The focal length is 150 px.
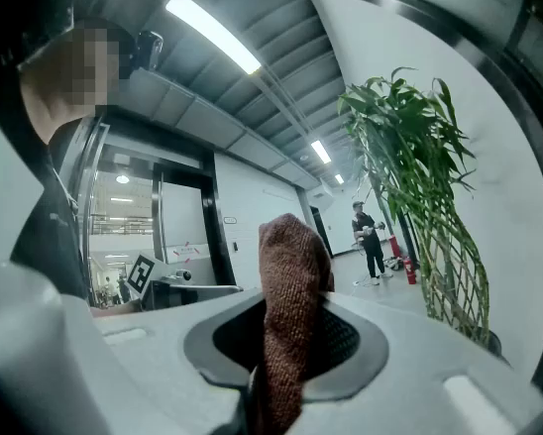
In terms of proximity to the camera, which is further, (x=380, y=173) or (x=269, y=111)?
(x=269, y=111)

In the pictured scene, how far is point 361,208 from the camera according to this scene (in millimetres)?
2547

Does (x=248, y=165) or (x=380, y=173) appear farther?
(x=248, y=165)

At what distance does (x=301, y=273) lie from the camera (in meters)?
0.07

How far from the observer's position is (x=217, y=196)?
246.6 centimetres

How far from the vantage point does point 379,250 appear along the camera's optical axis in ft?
7.93

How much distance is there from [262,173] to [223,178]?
142.2cm

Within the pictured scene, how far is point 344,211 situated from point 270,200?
2.86 meters

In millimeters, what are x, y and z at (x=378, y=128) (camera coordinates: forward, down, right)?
(457, -367, 425)

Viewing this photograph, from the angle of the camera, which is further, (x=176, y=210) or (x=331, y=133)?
(x=331, y=133)

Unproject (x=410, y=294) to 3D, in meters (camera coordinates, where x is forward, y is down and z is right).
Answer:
(1.443, 1.133, 1.929)

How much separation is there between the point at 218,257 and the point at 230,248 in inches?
9.25

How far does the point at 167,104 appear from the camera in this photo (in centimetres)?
137.1

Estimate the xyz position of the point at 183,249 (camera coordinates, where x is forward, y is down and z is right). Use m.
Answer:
(1.920, 0.434, -1.209)

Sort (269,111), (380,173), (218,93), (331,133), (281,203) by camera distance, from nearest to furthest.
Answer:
(380,173)
(218,93)
(269,111)
(331,133)
(281,203)

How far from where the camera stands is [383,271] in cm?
246.4

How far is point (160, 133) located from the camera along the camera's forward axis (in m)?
2.05

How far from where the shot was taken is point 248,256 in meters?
2.56

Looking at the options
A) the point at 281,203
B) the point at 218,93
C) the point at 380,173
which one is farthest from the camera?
the point at 281,203

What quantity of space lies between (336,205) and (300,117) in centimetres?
353.7

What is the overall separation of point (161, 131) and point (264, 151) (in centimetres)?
190.4

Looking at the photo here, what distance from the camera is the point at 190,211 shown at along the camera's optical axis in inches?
86.95

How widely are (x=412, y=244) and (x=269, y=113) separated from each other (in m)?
3.59
